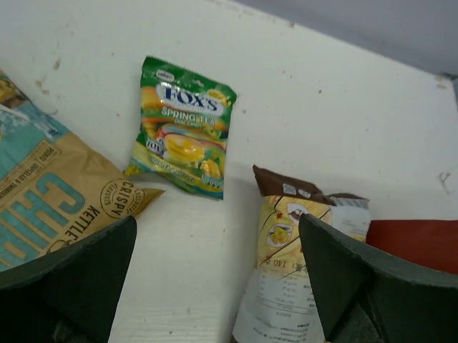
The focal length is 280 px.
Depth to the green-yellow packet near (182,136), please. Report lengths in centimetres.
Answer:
34.8
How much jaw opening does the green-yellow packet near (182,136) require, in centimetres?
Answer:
11.9
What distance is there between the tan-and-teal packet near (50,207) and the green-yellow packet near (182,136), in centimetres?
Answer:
16.0
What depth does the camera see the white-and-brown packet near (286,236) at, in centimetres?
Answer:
30.2
